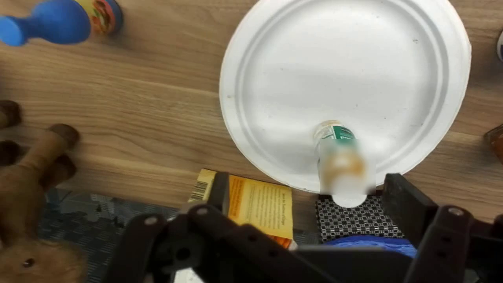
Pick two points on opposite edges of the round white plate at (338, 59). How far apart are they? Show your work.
Actual size: about 21.7 cm
Opposite edges: (220, 103), (461, 103)
Size in the image = 461 - 220 = 241 px
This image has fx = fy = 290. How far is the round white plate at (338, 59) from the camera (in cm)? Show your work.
Distance from the camera = focal length * actual size / size in the image = 290 * 21.7 / 241 = 26.1 cm
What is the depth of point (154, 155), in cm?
34.4
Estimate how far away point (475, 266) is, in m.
0.114
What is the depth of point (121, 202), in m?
0.576
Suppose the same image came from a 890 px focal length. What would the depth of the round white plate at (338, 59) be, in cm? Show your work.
Distance from the camera = focal length * actual size / size in the image = 890 * 21.7 / 241 = 80.1 cm
